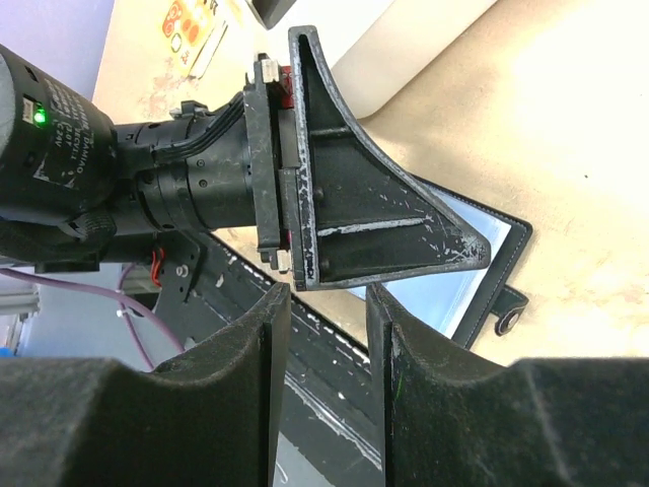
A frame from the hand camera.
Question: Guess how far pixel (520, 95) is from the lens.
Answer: 25.4 cm

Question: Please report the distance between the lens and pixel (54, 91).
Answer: 14.0 cm

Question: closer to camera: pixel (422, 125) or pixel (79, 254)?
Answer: pixel (79, 254)

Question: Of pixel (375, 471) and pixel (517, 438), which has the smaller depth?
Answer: pixel (517, 438)

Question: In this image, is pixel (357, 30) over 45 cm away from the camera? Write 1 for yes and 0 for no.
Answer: 0

